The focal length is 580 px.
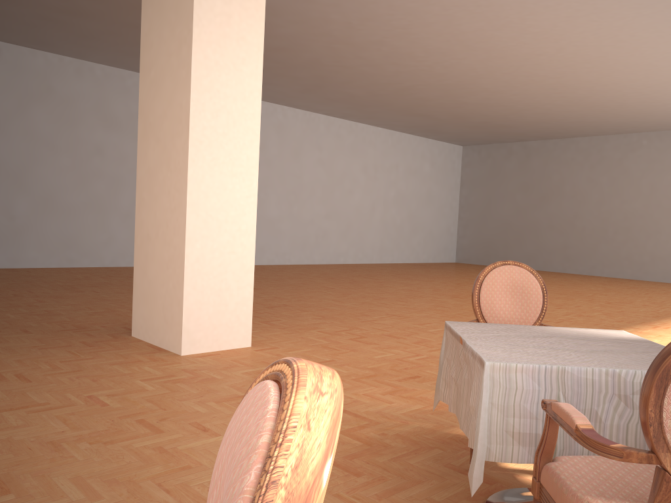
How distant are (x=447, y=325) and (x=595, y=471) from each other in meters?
0.96

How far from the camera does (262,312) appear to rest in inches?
270

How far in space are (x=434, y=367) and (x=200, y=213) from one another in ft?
7.18

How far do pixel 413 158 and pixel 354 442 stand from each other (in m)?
16.0

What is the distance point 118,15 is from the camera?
28.1 feet

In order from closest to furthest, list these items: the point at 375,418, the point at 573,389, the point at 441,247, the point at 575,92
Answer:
the point at 573,389
the point at 375,418
the point at 575,92
the point at 441,247

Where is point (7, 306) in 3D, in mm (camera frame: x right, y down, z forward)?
(-3600, 530, 6379)

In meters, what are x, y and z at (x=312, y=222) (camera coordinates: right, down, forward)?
(-0.60, -0.97, 15.51)

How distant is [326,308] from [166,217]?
323cm

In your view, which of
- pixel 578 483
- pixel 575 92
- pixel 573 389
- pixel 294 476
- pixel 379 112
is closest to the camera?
pixel 294 476

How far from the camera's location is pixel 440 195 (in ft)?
63.2

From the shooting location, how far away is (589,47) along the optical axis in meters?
8.95

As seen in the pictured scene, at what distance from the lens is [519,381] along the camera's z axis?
1.76 meters

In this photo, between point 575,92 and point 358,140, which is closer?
point 575,92

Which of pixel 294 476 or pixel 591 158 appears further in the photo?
pixel 591 158

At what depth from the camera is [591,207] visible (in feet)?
54.9

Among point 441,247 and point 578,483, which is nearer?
point 578,483

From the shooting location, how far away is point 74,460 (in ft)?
8.23

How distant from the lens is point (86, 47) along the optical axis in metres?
10.3

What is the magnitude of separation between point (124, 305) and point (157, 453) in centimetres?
459

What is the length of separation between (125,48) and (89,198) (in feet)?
9.92

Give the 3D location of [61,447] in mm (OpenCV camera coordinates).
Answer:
(-1250, 859, 2648)

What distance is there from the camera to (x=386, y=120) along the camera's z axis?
15.9 metres
